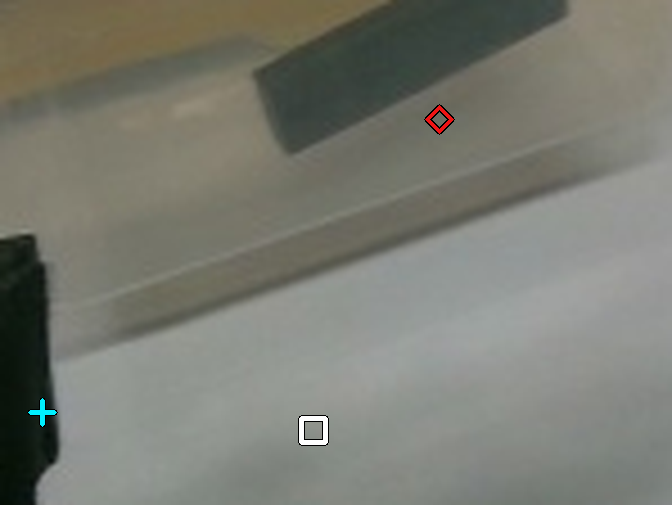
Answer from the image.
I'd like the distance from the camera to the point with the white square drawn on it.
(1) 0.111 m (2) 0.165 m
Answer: (2) 0.165 m
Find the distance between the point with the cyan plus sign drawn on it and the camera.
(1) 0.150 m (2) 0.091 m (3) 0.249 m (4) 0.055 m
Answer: (2) 0.091 m
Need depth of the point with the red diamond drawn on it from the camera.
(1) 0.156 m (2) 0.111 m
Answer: (1) 0.156 m
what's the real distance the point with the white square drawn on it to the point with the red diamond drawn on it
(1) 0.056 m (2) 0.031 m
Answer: (1) 0.056 m
